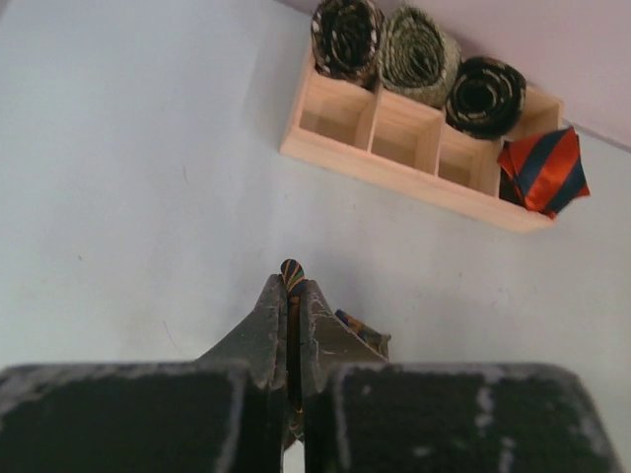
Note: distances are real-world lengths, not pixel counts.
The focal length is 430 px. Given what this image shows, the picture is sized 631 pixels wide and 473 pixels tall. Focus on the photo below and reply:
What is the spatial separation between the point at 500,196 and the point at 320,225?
0.20 meters

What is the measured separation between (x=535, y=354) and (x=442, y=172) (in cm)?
23.8

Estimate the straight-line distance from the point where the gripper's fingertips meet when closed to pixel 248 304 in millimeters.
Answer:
268

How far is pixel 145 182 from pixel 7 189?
4.55 inches

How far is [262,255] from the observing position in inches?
16.57

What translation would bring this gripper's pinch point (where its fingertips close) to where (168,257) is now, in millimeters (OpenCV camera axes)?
(-132, 2, 243)

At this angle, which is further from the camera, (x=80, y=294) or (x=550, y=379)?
(x=80, y=294)

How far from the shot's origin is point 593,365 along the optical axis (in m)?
0.52

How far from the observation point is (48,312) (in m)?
0.35

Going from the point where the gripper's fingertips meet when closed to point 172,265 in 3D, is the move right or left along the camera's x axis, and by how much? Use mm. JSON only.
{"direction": "left", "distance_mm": 128}

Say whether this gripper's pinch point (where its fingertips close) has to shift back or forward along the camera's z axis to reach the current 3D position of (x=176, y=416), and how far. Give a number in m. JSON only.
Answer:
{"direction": "back", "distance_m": 0.118}

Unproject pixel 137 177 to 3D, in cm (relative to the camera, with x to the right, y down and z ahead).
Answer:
(-17.0, -5.6, 39.8)

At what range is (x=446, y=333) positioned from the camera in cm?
46.6

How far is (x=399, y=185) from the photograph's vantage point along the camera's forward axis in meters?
0.46

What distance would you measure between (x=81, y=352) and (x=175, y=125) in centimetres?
22.9

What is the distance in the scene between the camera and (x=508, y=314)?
49.5 centimetres

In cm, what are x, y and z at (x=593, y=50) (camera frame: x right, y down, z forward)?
(29.9, -20.0, 46.1)

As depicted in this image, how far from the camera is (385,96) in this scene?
1.454 ft

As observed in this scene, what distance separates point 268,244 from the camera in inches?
16.71

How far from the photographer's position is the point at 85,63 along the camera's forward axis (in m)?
0.41

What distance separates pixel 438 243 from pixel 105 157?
359 millimetres

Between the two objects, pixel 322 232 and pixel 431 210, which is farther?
pixel 431 210

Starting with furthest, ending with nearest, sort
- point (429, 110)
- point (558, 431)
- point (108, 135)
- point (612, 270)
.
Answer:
point (612, 270)
point (429, 110)
point (108, 135)
point (558, 431)

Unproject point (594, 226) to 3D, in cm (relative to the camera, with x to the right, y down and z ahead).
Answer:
(36.7, -1.4, 56.5)

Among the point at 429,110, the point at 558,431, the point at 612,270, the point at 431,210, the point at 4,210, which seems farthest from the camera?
the point at 612,270

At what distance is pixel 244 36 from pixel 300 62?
0.07m

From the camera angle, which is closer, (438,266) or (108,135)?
(108,135)
